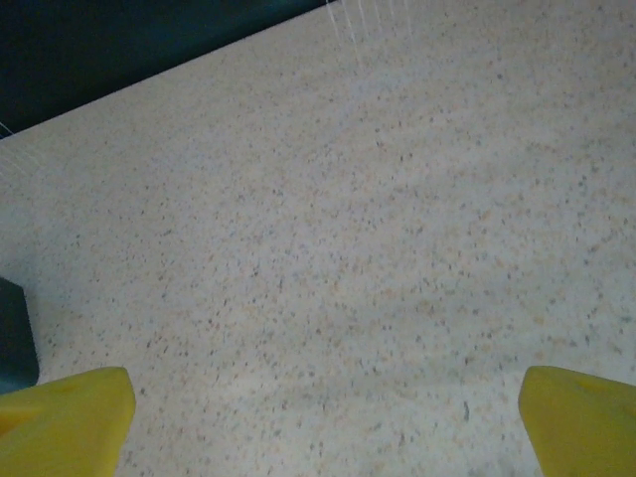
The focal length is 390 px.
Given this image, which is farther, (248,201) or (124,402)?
(248,201)

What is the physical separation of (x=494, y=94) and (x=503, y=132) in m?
0.041

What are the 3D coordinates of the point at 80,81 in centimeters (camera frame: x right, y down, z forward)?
(-32.9, -22.2, 53.1)

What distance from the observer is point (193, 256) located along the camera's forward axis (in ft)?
0.969

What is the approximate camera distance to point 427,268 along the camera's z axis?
22.5 centimetres

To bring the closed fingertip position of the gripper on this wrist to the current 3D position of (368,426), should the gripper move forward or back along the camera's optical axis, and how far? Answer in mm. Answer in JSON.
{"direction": "forward", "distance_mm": 97}

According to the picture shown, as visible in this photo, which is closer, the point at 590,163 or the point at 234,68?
the point at 590,163

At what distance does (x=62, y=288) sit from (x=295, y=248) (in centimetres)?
21.5

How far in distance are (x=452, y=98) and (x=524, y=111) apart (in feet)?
0.175

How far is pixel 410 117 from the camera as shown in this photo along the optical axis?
0.299 metres

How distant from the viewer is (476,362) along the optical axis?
18.9 cm

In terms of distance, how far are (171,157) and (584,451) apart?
387 millimetres

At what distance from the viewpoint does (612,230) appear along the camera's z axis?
0.202 metres

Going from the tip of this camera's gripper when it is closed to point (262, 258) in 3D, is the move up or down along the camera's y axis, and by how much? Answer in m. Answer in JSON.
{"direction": "up", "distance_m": 0.023}

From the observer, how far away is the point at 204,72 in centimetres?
46.1

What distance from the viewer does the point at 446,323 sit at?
0.204 metres

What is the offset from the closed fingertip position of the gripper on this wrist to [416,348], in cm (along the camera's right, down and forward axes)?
(4.9, 2.1, 11.0)

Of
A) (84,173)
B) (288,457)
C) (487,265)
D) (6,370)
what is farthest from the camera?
(84,173)

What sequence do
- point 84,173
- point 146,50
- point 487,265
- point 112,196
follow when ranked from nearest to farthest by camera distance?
1. point 487,265
2. point 112,196
3. point 84,173
4. point 146,50

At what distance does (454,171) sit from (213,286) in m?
0.182

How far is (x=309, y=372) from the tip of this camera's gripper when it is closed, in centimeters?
12.8

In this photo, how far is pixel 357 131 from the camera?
311 millimetres

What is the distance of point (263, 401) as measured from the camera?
21.4 cm

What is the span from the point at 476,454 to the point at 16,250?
43.9 centimetres

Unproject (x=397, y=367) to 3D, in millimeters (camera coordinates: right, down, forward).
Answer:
(41, 64, 201)

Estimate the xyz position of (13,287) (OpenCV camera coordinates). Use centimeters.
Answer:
(-26.3, 3.9, 33.0)
